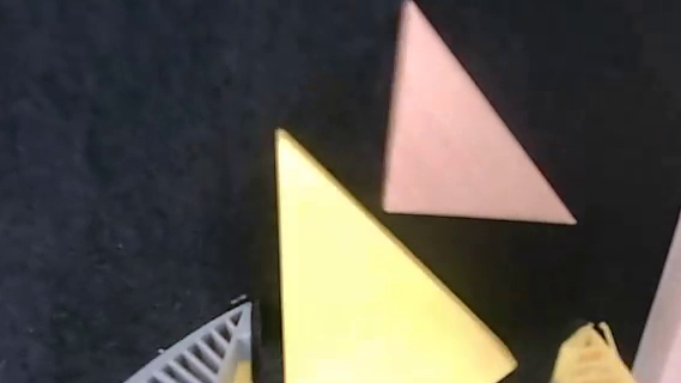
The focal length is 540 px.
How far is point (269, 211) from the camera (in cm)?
10.3
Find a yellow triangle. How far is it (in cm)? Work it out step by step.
Position in the image: (387, 354)
Edges: (284, 331), (483, 325)
Span in pixels = √((483 − 284)² + (331 − 325)²) = 199 px
Real span ≈ 4.0 cm
Depth = focal length × real span / span in pixels = 540 × 4.0 / 199 = 10.9 cm
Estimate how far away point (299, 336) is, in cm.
11.1
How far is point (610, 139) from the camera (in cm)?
9.7
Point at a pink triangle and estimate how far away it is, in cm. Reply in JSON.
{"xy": [456, 163], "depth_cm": 9.9}
